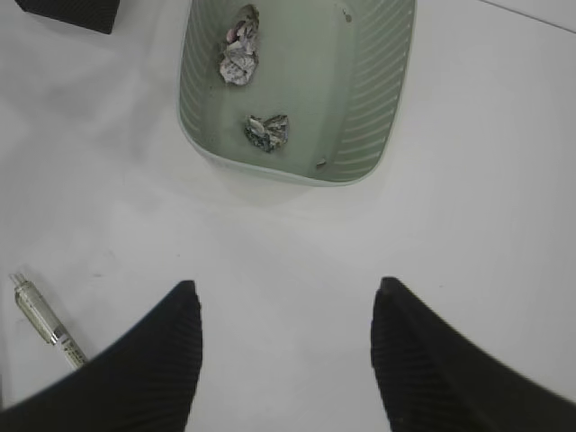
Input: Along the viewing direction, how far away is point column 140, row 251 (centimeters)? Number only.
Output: 36.2
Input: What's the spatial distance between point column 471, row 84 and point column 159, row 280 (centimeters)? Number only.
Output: 34.3
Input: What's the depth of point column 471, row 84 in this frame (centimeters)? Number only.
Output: 43.5
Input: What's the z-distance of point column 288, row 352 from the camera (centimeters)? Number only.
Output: 37.7
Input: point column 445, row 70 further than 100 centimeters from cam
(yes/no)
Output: no
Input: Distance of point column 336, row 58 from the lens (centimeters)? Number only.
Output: 41.1
